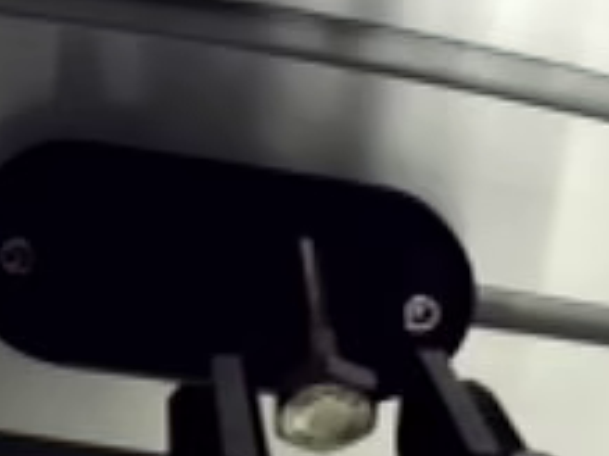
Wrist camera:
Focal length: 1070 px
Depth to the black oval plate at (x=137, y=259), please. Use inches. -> Around 8.0 inches.
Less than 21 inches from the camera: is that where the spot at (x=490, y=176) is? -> yes
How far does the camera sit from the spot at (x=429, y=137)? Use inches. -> Roughly 8.5 inches from the viewpoint.
